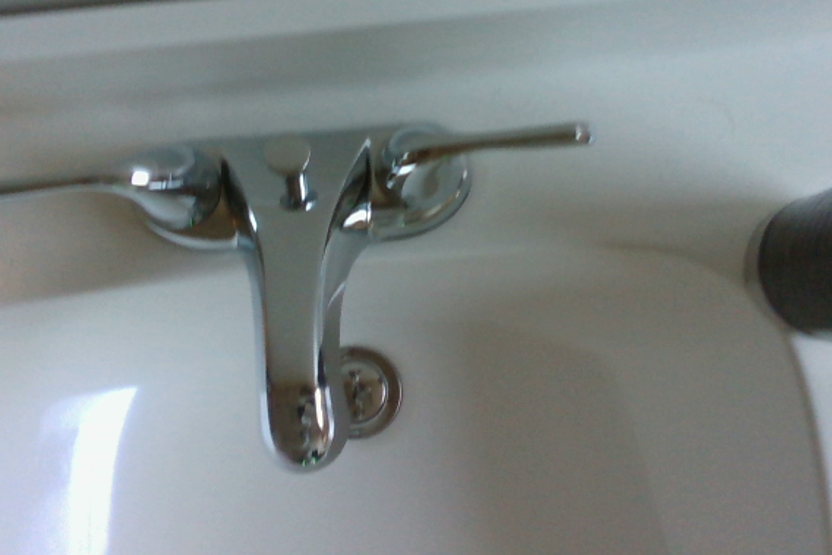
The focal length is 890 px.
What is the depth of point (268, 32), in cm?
34.7
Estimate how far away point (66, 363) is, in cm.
37.7
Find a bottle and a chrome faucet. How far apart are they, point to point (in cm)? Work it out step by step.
Bottle: at (821, 270), depth ≈ 33.2 cm
Chrome faucet: at (295, 290), depth ≈ 32.0 cm
Gap across the image ≈ 19.4 cm
Depth gap = 33.2 - 32.0 = 1.2 cm
Straight-line distance = √(gap across the image² + depth gap²) = √(19.4² + 1.2²) = 19.4 cm
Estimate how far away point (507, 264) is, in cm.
38.3
